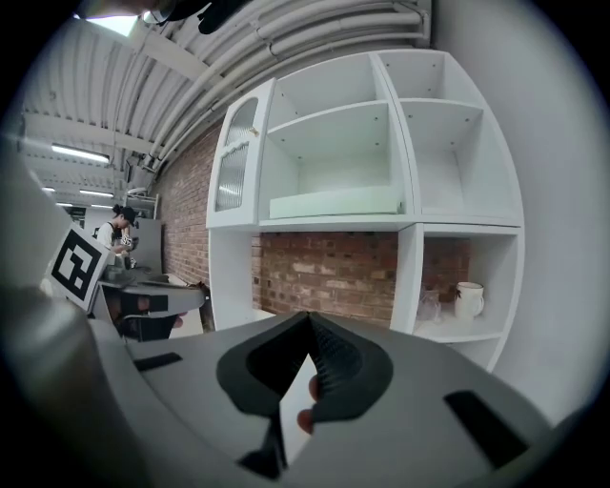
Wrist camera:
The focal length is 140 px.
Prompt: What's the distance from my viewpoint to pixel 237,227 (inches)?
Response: 19.1 in

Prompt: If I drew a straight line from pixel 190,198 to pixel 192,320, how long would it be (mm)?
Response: 1210 mm

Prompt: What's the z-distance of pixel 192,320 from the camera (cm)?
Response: 88.2 cm

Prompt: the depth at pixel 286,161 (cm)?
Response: 53.6 cm

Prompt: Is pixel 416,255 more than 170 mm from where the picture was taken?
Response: Yes

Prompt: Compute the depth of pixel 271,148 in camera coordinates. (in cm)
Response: 44.5 cm

